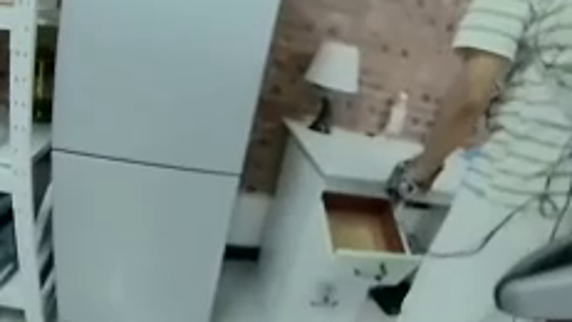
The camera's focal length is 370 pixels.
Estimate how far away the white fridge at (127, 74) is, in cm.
95.5
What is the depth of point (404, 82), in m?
1.72
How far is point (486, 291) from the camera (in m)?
0.76
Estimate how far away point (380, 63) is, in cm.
165.9
